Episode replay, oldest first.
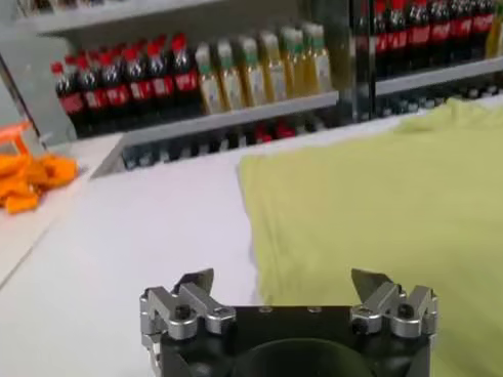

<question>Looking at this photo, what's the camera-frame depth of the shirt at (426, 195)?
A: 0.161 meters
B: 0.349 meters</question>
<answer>B</answer>
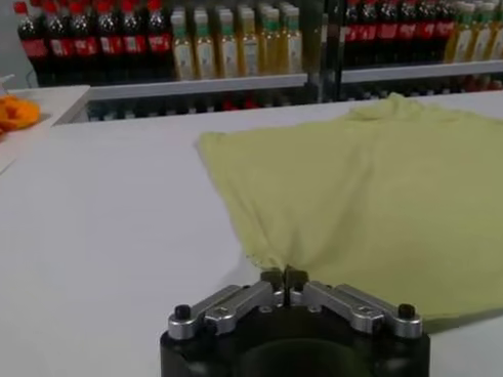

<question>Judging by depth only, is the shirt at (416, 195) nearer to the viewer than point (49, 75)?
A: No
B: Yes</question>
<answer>B</answer>
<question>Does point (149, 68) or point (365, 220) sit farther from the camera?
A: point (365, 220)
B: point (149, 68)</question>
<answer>B</answer>
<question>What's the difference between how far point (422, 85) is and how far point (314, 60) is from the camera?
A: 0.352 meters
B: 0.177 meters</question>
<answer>A</answer>
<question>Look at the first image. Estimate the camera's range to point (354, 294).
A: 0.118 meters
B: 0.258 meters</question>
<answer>B</answer>
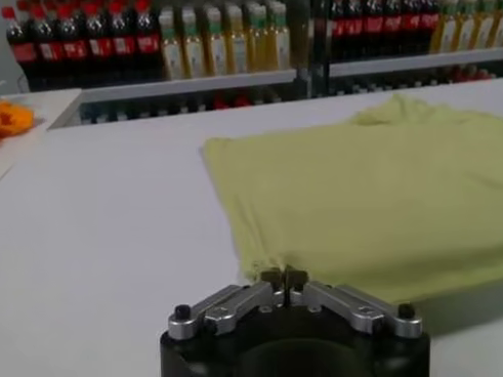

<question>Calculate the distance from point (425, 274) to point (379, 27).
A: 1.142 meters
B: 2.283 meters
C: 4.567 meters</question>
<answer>A</answer>
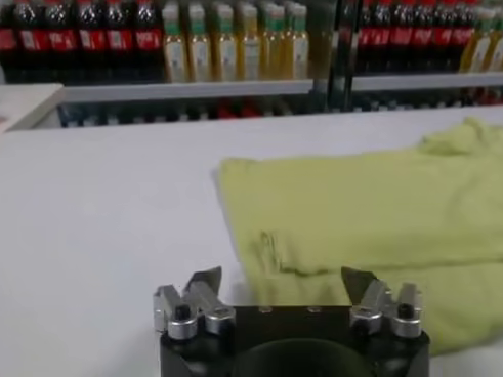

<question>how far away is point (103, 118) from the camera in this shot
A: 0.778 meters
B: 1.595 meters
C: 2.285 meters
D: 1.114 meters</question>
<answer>D</answer>
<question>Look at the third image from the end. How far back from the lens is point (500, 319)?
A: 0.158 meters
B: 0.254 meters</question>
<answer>B</answer>
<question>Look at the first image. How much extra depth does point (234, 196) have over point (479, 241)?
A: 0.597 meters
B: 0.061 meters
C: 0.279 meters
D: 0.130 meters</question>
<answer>D</answer>
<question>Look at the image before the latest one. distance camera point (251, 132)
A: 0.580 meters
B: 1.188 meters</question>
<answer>A</answer>
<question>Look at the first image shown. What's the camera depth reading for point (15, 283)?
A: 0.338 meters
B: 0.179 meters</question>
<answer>A</answer>
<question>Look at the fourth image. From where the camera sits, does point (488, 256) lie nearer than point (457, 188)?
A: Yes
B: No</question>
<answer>A</answer>
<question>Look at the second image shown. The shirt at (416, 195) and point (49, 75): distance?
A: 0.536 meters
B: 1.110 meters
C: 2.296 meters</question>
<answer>B</answer>
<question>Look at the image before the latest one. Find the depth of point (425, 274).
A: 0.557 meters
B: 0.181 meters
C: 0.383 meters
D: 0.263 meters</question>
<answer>D</answer>
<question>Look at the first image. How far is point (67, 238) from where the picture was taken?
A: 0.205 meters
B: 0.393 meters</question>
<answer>B</answer>
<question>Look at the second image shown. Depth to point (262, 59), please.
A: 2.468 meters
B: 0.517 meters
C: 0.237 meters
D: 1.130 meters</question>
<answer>D</answer>
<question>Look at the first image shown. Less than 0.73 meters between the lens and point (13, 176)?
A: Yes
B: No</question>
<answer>A</answer>
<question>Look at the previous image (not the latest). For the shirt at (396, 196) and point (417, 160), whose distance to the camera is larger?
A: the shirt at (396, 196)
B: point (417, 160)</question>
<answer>B</answer>
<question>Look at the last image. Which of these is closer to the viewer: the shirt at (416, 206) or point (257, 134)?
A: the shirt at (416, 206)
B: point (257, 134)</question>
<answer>A</answer>
